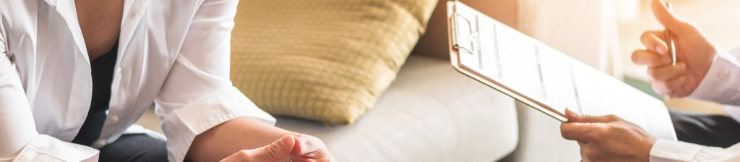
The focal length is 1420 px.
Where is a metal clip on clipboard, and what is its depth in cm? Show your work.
Location: (464, 34)
Edge pixels: (456, 11), (470, 53)
Size in the image = sqrt((470 - 456)^2 + (53 - 11)^2) = 44 px
Real size ≈ 9.0 cm
Depth = focal length * real size / size in the image = 1420 * 9.0 / 44 = 290.5 cm
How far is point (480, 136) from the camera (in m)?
3.635
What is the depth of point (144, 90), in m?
2.856
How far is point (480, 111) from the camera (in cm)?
365.4
